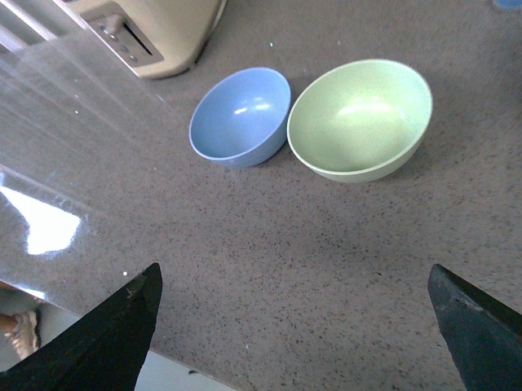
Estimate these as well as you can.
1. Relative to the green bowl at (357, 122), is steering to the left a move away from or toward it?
away from
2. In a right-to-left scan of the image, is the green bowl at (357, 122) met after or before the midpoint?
before
